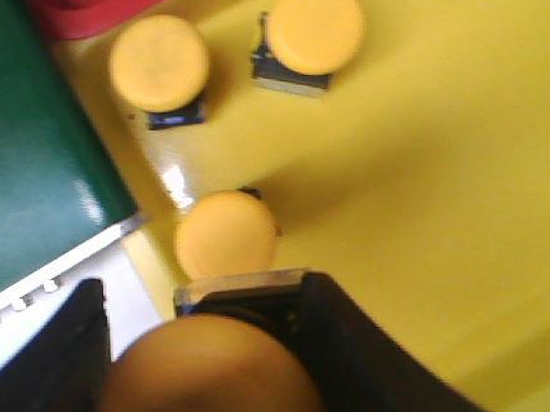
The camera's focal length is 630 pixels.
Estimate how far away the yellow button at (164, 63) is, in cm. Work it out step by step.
Physical size ≈ 3.8 cm
Opposite edges: (110, 63), (208, 63)
Apparent size = 208 - 110 = 98 px
Depth = focal length × physical size / apparent size = 630 × 3.8 / 98 = 24.4 cm
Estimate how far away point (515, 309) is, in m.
0.306
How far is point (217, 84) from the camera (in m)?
0.318
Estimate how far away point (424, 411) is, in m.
0.073
